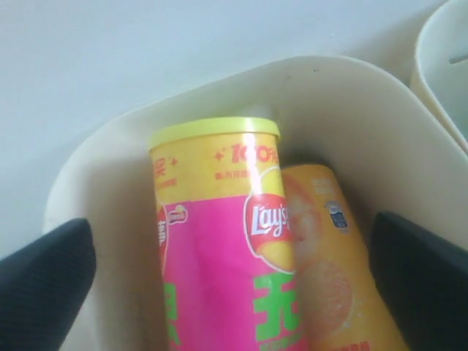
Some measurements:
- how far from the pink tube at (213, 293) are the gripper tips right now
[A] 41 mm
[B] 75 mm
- A
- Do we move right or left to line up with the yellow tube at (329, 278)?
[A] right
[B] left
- A
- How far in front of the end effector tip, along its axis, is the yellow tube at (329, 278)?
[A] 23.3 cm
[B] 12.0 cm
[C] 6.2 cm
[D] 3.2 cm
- C
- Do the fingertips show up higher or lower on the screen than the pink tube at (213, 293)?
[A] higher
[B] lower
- A
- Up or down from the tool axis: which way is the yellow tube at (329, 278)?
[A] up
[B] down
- B
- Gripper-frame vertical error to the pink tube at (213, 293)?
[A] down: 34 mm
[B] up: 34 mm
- A
